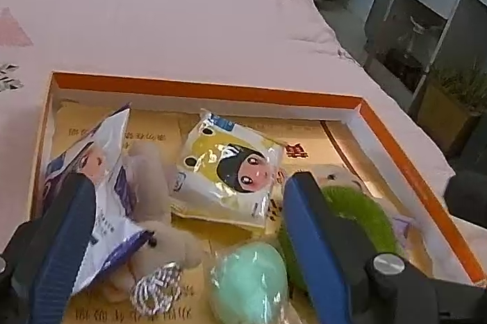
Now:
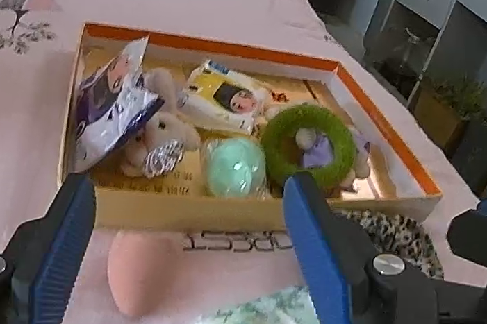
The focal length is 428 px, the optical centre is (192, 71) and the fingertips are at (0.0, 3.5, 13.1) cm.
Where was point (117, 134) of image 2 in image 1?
[94, 270]
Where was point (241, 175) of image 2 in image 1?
[257, 306]
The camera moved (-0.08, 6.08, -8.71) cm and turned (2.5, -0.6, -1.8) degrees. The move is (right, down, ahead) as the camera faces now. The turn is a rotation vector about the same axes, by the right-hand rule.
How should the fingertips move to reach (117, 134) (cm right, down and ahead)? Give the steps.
In image 1: (94, 270)
Lens distortion: too large to triangulate
Estimated depth ~ 26.5 cm
Right of the camera ~ -4.8 cm
Down from the camera ~ 4.0 cm
Offset = (right, down, depth) - fingertips = (-4.8, 4.0, 26.5) - (0.0, 3.5, 13.1) = (-4.8, 0.5, 13.4) cm
Between the fingers? no
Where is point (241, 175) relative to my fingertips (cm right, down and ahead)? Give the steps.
In image 1: (257, 306)
Lens distortion: too large to triangulate
Estimated depth ~ 27.5 cm
Right of the camera ~ 3.2 cm
Down from the camera ~ 6.9 cm
Offset = (right, down, depth) - fingertips = (3.2, 6.9, 27.5) - (0.0, 3.5, 13.1) = (3.2, 3.4, 14.4) cm
Between the fingers? no
